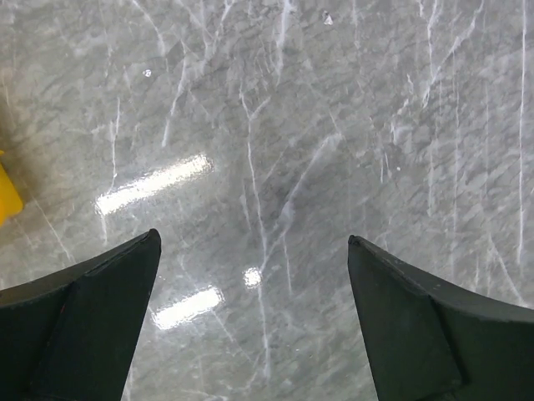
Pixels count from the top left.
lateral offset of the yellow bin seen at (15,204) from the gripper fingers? 207 mm to the left
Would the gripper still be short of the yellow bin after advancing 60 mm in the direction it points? Yes
